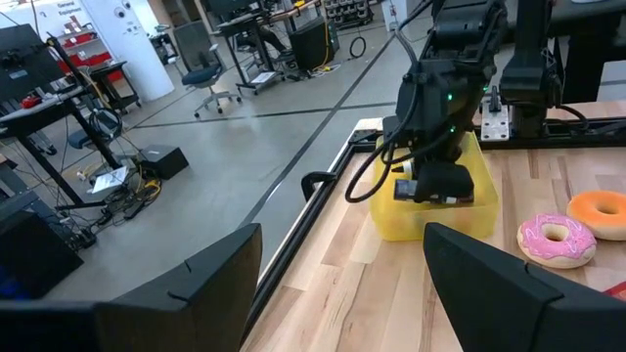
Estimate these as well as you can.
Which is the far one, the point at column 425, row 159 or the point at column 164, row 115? I think the point at column 164, row 115.
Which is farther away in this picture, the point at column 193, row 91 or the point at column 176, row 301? The point at column 193, row 91 is the farther one.
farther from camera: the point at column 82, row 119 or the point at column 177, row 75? The point at column 177, row 75 is further.
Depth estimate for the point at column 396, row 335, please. 0.39 meters, roughly.
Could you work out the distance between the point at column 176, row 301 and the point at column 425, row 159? Somewhere around 0.43 meters.
